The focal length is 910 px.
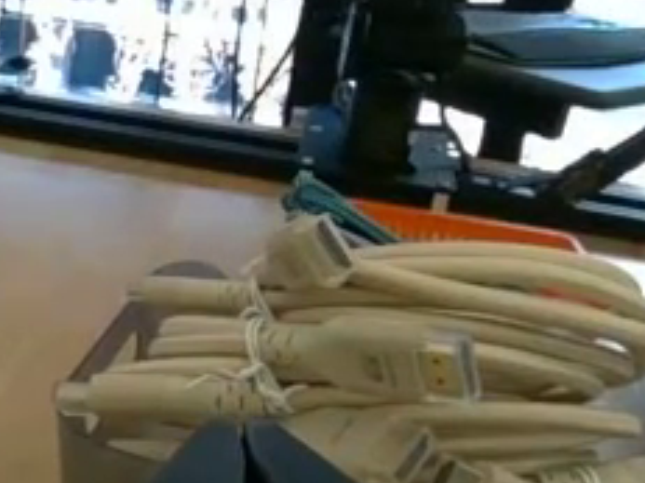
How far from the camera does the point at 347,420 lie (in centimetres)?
24.1

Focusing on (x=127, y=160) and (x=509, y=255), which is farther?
(x=127, y=160)

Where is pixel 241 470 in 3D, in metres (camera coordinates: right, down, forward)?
(-0.008, 0.023, 0.089)

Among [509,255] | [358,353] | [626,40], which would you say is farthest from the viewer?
[626,40]

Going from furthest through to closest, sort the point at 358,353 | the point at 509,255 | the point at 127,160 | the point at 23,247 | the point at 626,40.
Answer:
the point at 626,40
the point at 127,160
the point at 23,247
the point at 509,255
the point at 358,353

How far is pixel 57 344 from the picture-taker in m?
0.441

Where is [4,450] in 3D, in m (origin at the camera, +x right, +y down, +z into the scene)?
(-0.131, 0.087, 0.354)

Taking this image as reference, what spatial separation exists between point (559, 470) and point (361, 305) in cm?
6.9

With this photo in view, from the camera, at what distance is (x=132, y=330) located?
29.5 cm

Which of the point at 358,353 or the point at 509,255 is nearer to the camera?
the point at 358,353

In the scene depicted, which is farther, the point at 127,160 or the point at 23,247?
the point at 127,160

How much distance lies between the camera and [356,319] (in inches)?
9.57

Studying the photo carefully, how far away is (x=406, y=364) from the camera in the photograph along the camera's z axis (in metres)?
0.238

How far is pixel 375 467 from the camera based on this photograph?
9.22 inches

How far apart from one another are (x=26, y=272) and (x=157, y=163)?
0.247m

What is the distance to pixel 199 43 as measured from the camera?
3.250 m

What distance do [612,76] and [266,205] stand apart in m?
0.514

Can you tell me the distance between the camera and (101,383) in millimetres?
234

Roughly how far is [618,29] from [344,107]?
0.641 meters

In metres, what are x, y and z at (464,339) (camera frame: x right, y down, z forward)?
(0.035, 0.026, 0.242)

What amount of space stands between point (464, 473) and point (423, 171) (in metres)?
0.532

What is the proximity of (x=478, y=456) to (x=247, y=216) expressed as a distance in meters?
0.441

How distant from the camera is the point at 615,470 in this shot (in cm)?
25.9
